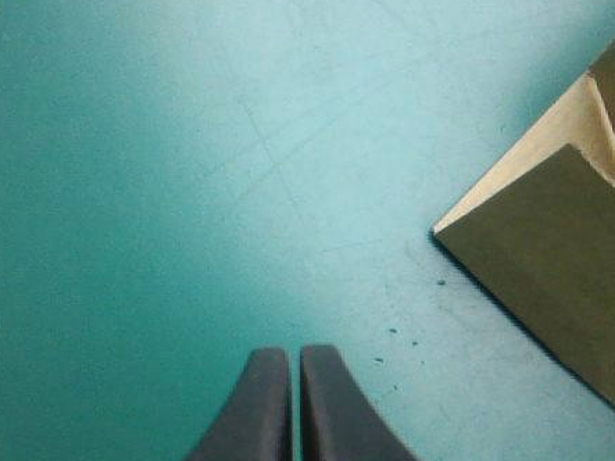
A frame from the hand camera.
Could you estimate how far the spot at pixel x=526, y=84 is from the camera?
Roughly 31.1 cm

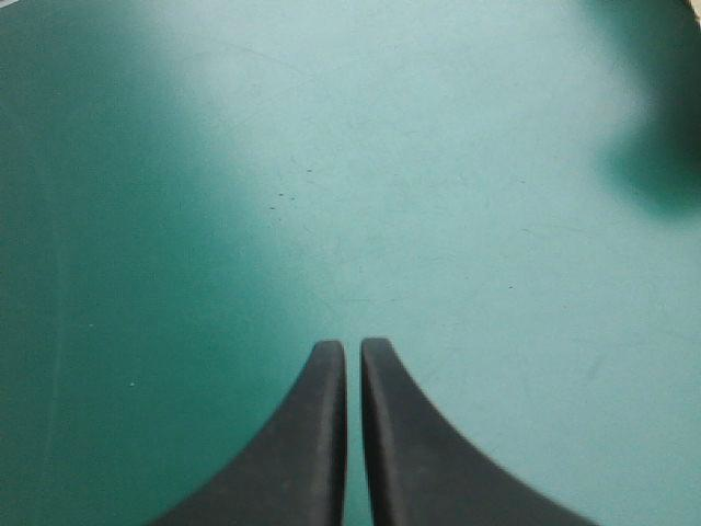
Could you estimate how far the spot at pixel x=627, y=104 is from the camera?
Roughly 40.5 cm

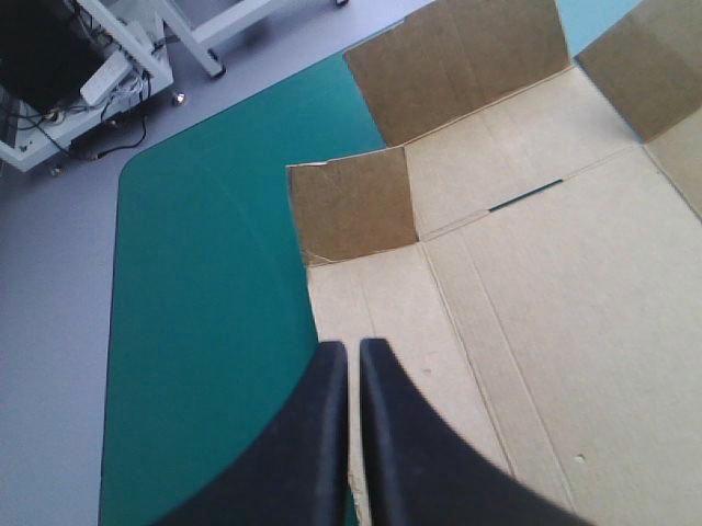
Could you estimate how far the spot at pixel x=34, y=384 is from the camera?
Roughly 172.2 cm

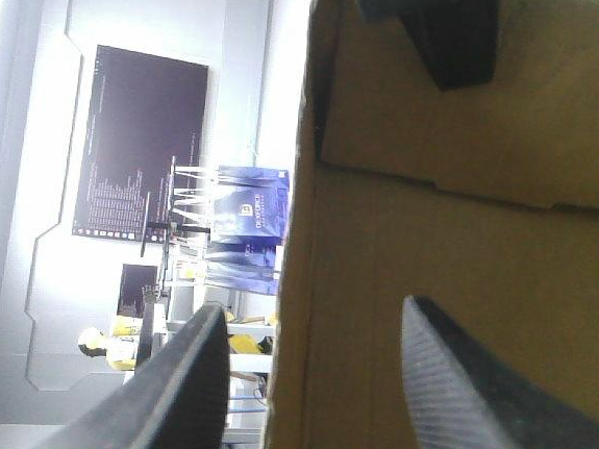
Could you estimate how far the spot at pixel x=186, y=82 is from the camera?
Roughly 391.7 cm

